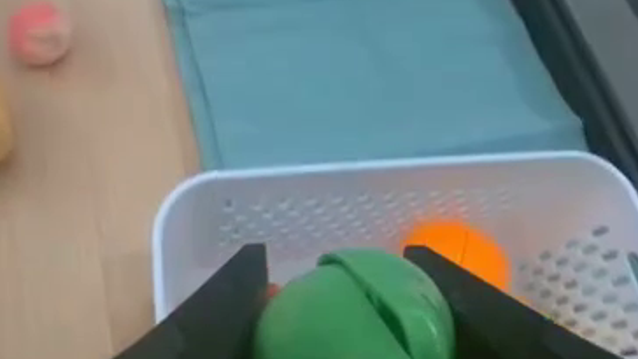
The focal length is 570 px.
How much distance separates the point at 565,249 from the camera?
26.6 cm

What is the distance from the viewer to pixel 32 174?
273 mm

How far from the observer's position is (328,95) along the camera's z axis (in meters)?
0.335

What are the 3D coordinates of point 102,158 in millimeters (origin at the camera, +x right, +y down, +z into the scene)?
(-112, -11, 286)

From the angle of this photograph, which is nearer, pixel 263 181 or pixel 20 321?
pixel 263 181

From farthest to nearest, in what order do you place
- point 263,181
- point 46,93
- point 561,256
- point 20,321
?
1. point 46,93
2. point 561,256
3. point 20,321
4. point 263,181

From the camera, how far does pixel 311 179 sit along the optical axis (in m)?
0.221

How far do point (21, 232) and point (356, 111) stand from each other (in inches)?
7.50

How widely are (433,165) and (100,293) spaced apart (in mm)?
161

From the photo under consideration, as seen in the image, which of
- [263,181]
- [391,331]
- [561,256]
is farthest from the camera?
[561,256]

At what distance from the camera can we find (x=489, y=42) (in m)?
0.384

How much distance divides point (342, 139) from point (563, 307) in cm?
13.9

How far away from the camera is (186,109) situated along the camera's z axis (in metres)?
0.310

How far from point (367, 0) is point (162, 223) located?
238 mm

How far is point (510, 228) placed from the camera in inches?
11.05

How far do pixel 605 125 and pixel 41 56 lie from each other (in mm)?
329

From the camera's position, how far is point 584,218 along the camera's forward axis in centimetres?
25.6

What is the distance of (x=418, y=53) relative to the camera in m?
0.365

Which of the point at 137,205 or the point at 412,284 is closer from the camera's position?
the point at 412,284

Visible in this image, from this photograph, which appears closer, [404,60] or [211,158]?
[211,158]

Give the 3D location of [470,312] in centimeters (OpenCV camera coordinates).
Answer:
(2.0, 1.8, 7.8)

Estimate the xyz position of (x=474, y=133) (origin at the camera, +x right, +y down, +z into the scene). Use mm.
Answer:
(92, -27, 350)

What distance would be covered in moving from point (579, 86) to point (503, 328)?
13.36 inches
